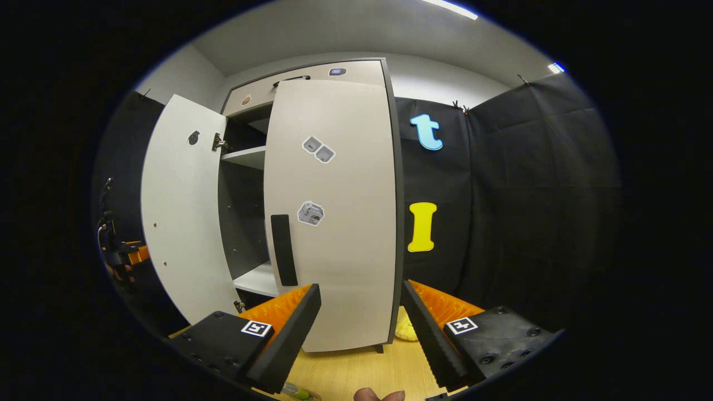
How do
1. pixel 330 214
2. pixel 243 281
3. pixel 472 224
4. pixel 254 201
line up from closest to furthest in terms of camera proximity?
pixel 330 214 < pixel 243 281 < pixel 254 201 < pixel 472 224

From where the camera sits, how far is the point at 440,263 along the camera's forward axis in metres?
0.998

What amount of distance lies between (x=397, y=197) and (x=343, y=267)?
0.649 feet

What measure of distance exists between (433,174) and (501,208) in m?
0.471

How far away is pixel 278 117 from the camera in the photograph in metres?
0.324

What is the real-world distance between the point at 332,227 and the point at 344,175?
0.392 feet

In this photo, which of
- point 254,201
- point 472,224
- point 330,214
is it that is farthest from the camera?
point 472,224

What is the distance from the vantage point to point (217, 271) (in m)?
0.346

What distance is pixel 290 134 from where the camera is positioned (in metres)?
0.330

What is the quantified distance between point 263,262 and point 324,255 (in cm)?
45.0

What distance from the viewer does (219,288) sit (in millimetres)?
331

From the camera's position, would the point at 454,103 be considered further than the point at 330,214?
Yes

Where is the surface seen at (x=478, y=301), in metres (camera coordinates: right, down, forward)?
(0.778, 0.705, 0.796)

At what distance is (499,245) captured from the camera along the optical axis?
742mm

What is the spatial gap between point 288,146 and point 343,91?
198mm

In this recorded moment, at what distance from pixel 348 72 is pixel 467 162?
977mm

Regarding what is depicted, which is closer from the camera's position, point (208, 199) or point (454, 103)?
point (208, 199)

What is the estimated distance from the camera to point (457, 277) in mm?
1003

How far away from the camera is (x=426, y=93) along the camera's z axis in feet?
3.451

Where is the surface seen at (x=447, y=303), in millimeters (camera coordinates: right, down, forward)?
(60, 74, 91)

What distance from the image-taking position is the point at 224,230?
0.415m

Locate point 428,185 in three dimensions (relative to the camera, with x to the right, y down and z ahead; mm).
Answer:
(412, -130, 983)
